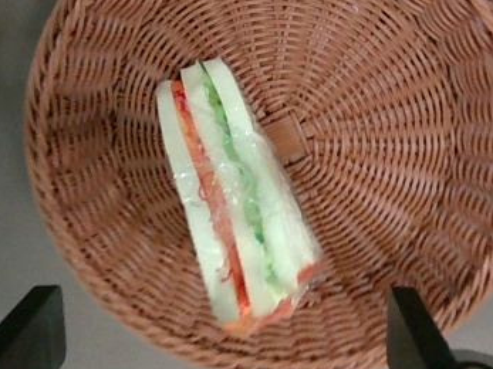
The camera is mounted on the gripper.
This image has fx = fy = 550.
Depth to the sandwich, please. 10.7 inches
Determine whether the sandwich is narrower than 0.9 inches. no
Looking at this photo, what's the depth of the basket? 12.8 inches
